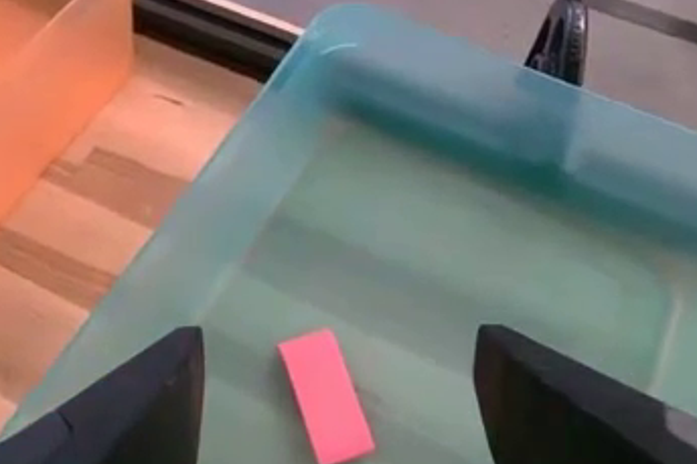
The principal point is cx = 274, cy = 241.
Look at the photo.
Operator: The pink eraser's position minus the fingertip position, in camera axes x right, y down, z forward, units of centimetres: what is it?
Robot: [0.9, 4.9, 12.6]
